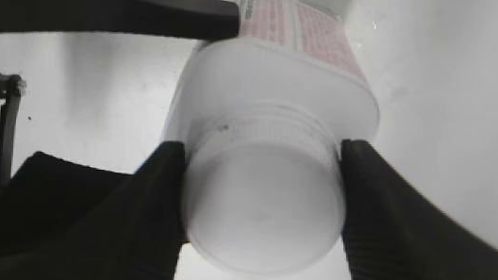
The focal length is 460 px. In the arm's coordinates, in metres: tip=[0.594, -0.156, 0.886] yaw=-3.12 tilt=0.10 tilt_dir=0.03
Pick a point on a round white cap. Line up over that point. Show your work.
Round white cap: pixel (262, 205)
Where the gripper would land: (264, 176)
Gap right in the picture ≈ 0.001 m
Gap up in the picture ≈ 0.004 m
Picture right, in the arm's axes = (cos(yaw), sin(yaw)) = (cos(-3.12), sin(-3.12)) = (-1.000, -0.022)
Picture up, in the arm's axes = (-sin(yaw), cos(yaw)) = (0.022, -1.000)
Move = gap right * picture right + gap up * picture up = 0.001 * (-1.000, -0.022) + 0.004 * (0.022, -1.000) = (-0.001, -0.004) m
Target = tip + move = (0.594, -0.156) + (-0.001, -0.004) = (0.593, -0.160) m
Distance to move = sqrt((-0.001)^2 + (-0.004)^2) = 0.004 m
Lined up to begin with (within 0.02 m)? 0.004 < 0.02, so yes
